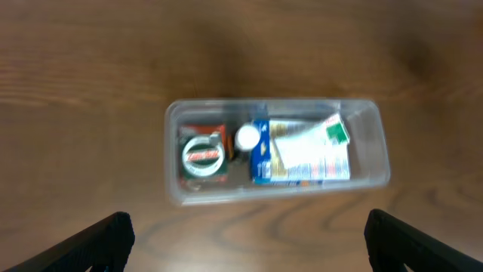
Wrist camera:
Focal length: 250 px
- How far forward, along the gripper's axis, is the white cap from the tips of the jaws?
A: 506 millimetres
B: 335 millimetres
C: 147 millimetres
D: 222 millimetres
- D
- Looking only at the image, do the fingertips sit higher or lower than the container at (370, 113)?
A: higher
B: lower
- B
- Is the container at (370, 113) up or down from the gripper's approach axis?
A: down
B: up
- A
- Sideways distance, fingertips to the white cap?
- 5 millimetres to the right
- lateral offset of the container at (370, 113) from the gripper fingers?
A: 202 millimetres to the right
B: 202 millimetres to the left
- A
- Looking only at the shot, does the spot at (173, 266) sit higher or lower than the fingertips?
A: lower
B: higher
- A
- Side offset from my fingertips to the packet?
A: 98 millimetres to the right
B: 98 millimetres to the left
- A
